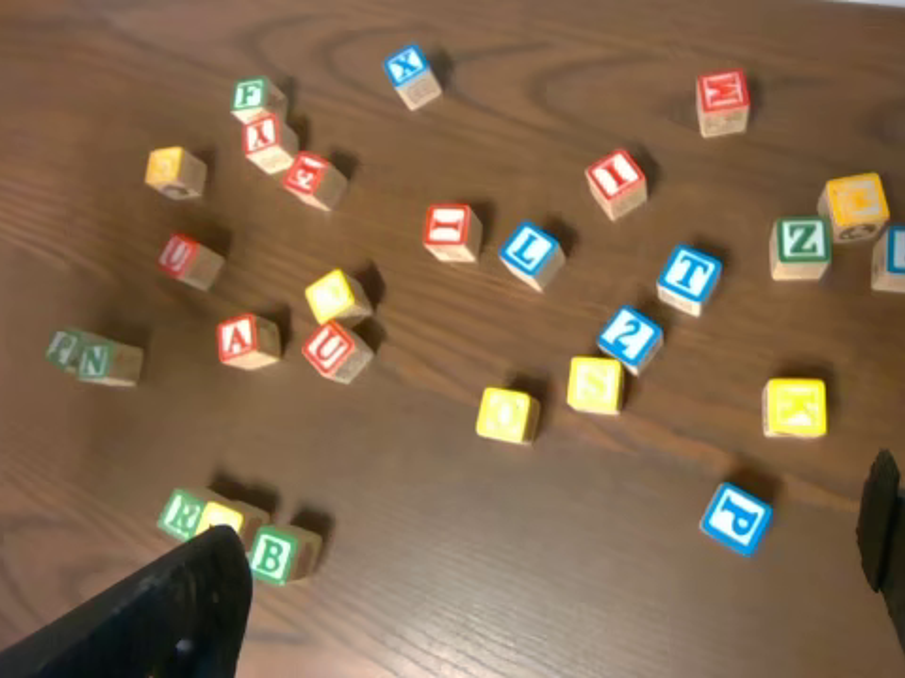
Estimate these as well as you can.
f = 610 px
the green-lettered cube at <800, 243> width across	34 mm
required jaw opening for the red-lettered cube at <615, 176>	34 mm
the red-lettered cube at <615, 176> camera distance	400 mm
